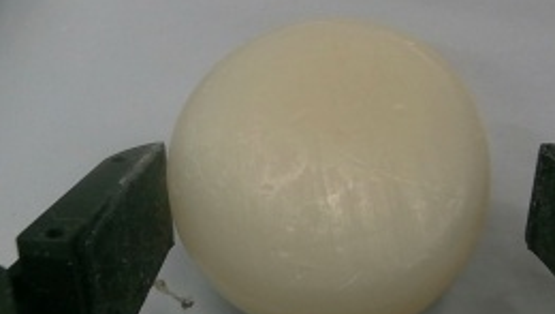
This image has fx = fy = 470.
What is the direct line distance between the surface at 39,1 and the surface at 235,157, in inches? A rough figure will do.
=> approximately 5 in
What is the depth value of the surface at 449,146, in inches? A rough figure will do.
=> approximately 3 in
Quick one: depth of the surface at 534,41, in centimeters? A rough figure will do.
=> approximately 12 cm
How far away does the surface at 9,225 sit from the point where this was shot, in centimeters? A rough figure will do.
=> approximately 14 cm
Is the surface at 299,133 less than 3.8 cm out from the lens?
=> nope
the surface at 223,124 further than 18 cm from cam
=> nope
